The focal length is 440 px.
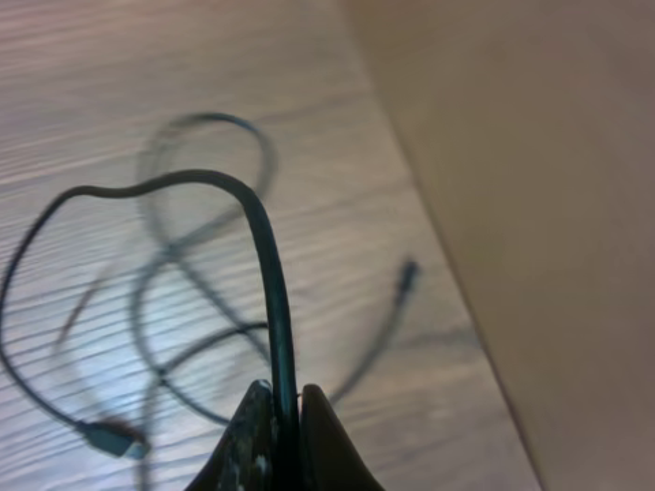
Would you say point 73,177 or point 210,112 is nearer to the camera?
point 73,177

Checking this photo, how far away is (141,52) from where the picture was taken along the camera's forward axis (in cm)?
36.6

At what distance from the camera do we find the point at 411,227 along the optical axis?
14.44 inches

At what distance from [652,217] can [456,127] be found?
153mm

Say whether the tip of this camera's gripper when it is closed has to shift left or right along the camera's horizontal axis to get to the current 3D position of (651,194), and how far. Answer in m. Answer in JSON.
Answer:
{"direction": "right", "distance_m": 0.148}

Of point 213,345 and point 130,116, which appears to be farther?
point 130,116

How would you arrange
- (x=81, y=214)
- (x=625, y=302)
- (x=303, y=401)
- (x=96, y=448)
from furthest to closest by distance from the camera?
(x=81, y=214) > (x=96, y=448) > (x=625, y=302) > (x=303, y=401)

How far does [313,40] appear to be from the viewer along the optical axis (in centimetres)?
39.7

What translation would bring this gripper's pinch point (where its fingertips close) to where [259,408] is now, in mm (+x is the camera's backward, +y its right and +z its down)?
(18, -5, -6)

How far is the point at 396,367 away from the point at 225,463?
0.289 m

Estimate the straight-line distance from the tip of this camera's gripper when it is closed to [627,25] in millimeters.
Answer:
207

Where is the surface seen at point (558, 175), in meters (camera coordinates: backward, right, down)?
(-0.250, 0.126, -0.039)

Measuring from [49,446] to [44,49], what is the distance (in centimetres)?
31.2

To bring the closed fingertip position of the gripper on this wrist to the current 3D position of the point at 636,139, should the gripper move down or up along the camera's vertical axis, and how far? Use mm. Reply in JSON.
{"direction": "up", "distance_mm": 81}

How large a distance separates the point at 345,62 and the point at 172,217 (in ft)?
0.678

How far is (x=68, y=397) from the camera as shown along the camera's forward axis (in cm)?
29.1

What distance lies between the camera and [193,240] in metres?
0.333

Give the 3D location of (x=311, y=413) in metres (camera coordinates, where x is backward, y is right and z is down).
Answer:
(-0.077, -0.003, 0.029)

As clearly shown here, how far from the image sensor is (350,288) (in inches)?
13.58

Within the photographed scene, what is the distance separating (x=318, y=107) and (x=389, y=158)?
0.076m

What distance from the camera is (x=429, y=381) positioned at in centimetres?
33.7

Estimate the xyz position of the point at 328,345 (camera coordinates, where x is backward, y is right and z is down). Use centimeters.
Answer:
(-33.1, 0.0, 7.5)

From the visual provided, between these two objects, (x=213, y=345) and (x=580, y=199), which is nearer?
(x=580, y=199)

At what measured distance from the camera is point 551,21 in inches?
8.88

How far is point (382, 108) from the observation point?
39.1 centimetres

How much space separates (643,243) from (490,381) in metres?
0.170

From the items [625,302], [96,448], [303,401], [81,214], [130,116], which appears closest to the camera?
[303,401]
